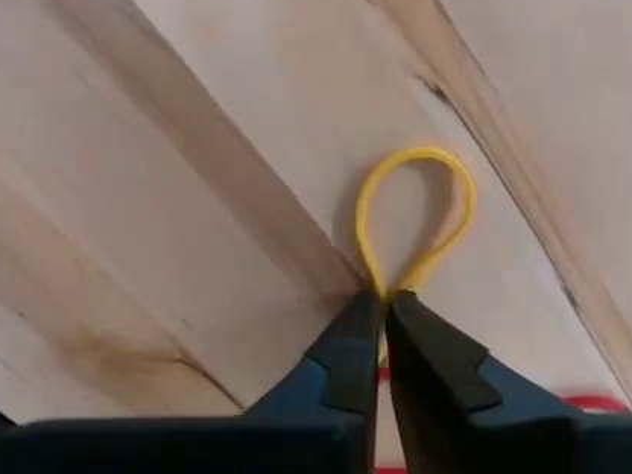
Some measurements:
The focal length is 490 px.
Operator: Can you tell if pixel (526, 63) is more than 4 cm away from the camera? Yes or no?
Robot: Yes.
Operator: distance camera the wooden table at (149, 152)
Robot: Approx. 9.7 cm.
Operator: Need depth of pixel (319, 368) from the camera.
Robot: Approx. 6.9 cm.
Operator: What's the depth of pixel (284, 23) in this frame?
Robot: Approx. 8.7 cm.
